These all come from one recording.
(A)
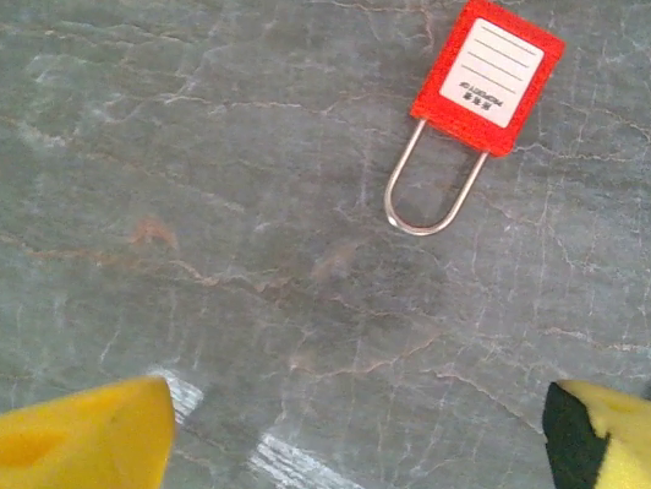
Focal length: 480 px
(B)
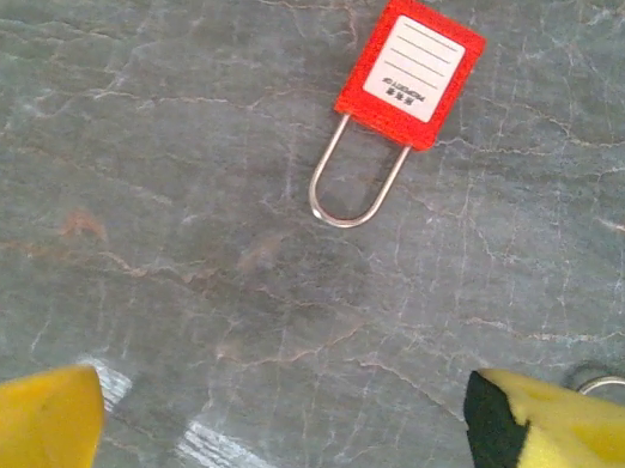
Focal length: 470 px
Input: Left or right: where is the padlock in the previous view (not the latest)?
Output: right
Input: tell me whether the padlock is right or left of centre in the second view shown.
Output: right
